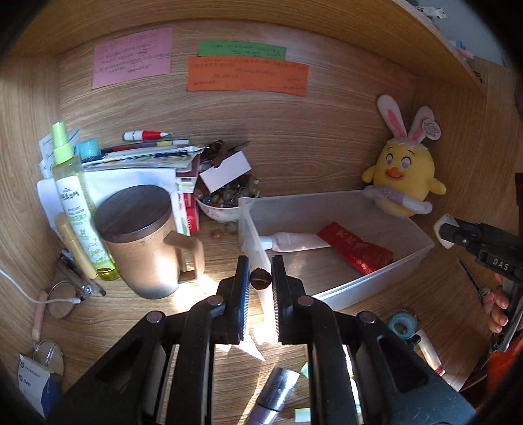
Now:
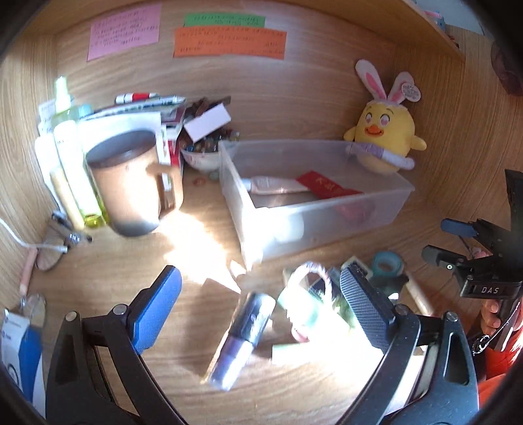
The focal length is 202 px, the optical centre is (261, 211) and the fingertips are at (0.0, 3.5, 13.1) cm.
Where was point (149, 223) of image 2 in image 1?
[167, 287]
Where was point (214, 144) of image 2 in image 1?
[232, 196]
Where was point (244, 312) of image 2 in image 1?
[270, 386]
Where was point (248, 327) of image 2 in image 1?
[275, 399]
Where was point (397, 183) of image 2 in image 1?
[416, 236]
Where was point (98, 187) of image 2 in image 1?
[110, 251]
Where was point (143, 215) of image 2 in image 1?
[161, 281]
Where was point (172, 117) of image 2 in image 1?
[187, 170]
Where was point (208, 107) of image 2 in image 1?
[226, 154]
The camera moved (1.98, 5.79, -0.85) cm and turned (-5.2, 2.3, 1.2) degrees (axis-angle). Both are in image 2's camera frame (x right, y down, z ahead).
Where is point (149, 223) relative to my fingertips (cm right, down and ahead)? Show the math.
In image 1: (167, 287)
Lens distortion: too large to triangulate
Depth ≈ 21.5 cm
Right of the camera ≈ -13.5 cm
Down from the camera ≈ 1.5 cm
Offset = (right, down, depth) - fingertips = (-13.5, 1.5, 21.5) - (0.0, 3.5, 13.1) = (-13.5, -2.0, 8.4) cm
Is that point where the fingertips would close? no
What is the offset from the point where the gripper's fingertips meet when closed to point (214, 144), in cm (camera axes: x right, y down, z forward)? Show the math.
In image 1: (232, 196)
Lens distortion: too large to triangulate
Depth ≈ 30.4 cm
Right of the camera ≈ -7.6 cm
Down from the camera ≈ -10.7 cm
Offset = (right, down, depth) - fingertips = (-7.6, -10.7, 30.4) - (0.0, 3.5, 13.1) = (-7.6, -14.2, 17.3) cm
Is that point where the fingertips would close? no
